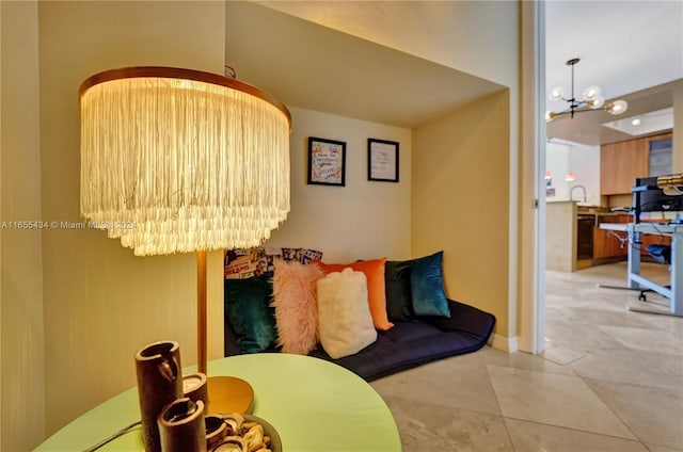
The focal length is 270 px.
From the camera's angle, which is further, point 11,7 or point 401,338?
point 401,338

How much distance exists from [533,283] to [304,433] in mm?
1661

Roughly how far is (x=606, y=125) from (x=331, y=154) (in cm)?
532

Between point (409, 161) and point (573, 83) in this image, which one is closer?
point (409, 161)

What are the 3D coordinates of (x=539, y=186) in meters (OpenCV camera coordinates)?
(1.20, -0.24, 1.64)

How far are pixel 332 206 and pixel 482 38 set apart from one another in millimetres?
1406

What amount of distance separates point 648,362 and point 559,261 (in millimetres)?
3212

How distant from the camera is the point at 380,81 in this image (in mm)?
1596

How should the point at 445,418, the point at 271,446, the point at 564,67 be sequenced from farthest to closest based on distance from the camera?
the point at 564,67 > the point at 445,418 > the point at 271,446

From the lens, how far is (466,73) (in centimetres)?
151

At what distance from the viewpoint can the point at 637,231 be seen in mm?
2775

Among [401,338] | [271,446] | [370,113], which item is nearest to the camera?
[271,446]

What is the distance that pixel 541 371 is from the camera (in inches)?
58.3

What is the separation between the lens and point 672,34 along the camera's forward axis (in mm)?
2564

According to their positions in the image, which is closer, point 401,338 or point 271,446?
point 271,446

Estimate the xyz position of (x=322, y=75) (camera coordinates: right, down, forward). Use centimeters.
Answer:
(-11, -85, 153)

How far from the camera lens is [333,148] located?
2109 mm

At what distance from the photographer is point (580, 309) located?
8.17 ft

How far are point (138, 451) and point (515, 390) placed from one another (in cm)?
152

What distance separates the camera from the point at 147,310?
840 mm

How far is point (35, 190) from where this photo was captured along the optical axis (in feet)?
2.35

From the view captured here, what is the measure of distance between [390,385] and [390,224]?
4.37ft

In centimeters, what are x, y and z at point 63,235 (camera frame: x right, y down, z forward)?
(-78, 3, 76)
